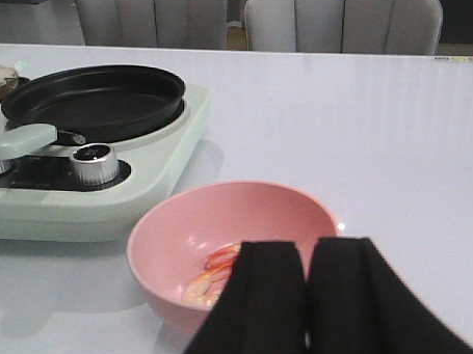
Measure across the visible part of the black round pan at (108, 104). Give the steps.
Real size ~ 16.0 cm
Edge pixels: (2, 104), (181, 104)
Size in pixels = 181 - 2 = 179 px
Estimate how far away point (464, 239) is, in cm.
42.4
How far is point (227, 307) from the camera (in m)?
0.09
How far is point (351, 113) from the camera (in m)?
0.66
